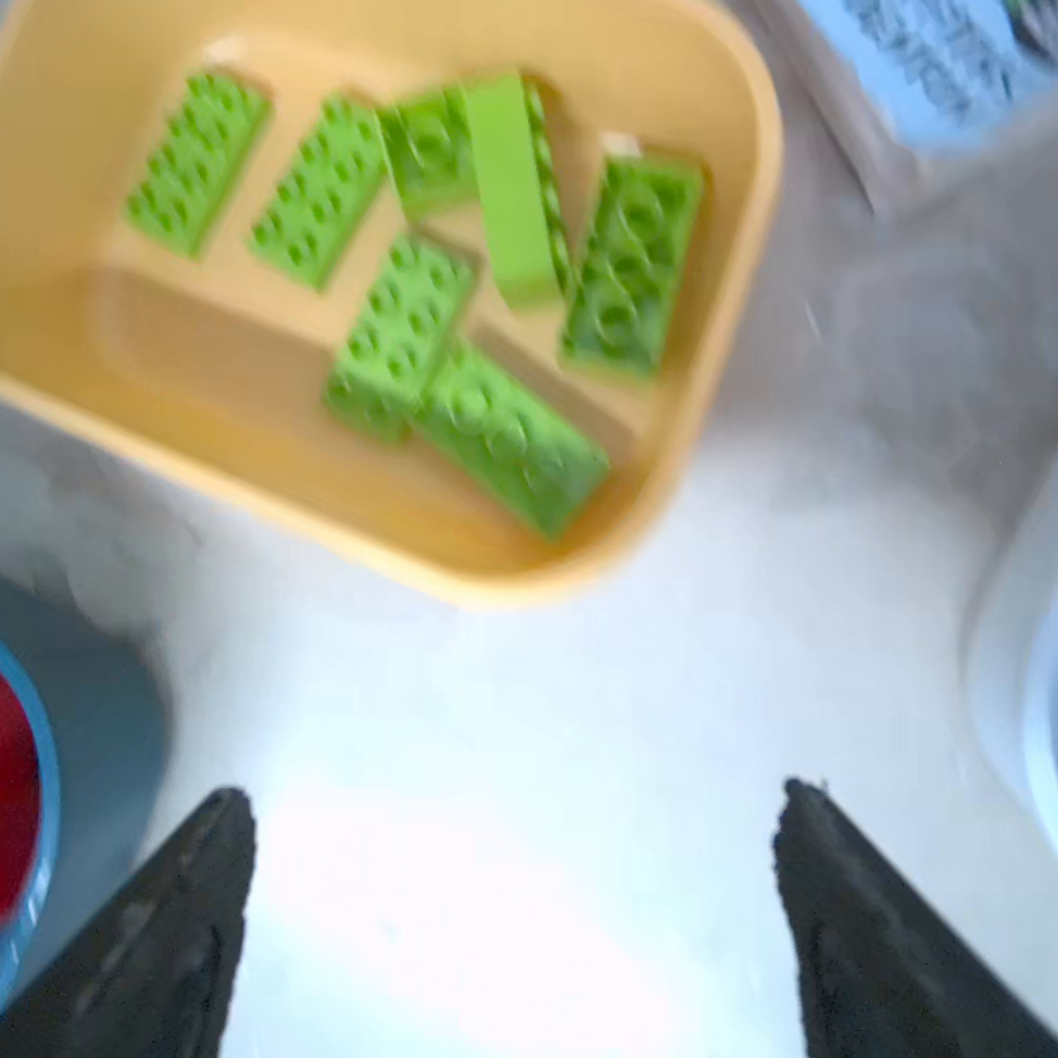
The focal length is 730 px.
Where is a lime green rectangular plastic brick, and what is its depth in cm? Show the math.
Position in the image: (488, 424)
Endpoints: (432, 379), (584, 501)
Span in pixels = sqrt((584 - 432)^2 + (501 - 379)^2) = 195 px
Real span: about 6.5 cm
Distance = focal length * real span / span in pixels = 730 * 6.5 / 195 = 24.3 cm
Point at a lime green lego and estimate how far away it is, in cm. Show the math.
Position in the image: (191, 175)
Endpoints: (157, 240), (237, 79)
Span in pixels = sqrt((237 - 157)^2 + (240 - 79)^2) = 180 px
Real span: about 6.5 cm
Distance = focal length * real span / span in pixels = 730 * 6.5 / 180 = 26.4 cm
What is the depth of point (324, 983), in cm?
24.3
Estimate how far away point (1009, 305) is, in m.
0.232
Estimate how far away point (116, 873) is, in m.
0.238
